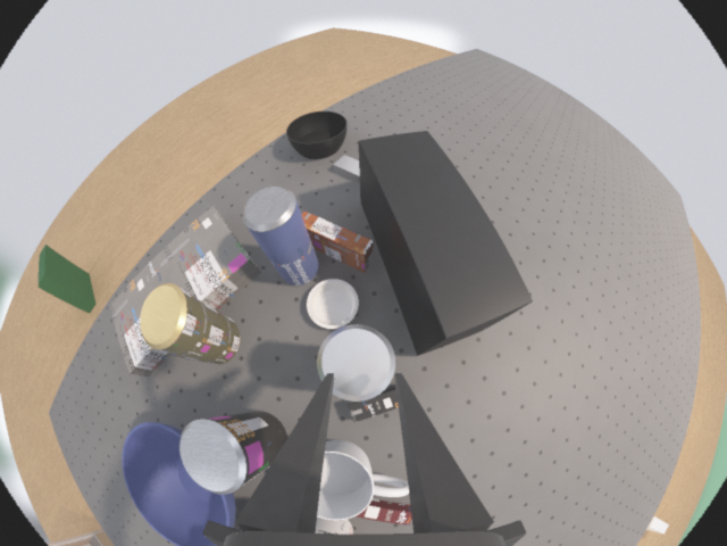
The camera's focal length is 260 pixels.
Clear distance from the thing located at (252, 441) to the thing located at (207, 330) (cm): 7.0
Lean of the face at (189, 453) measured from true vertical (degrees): 90
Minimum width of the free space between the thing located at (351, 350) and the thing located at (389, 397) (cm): 0.5
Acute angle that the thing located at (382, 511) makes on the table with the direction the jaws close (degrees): 14
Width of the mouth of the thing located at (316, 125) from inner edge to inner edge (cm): 10.6
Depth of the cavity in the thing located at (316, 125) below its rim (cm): 4.0
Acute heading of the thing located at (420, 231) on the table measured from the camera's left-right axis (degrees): 73
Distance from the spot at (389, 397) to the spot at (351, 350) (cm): 12.2
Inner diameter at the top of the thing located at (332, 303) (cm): 5.4
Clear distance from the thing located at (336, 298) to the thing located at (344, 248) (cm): 2.7
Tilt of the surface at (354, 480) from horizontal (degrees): 0
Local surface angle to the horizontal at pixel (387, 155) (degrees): 0
